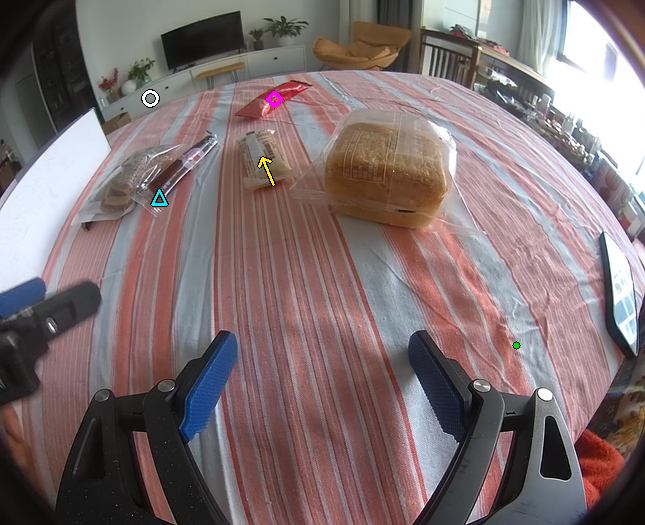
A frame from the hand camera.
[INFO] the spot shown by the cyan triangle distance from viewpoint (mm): 180
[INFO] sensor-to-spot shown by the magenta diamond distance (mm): 276
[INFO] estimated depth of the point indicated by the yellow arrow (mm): 185
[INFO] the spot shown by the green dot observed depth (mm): 107
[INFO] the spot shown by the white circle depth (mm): 1725
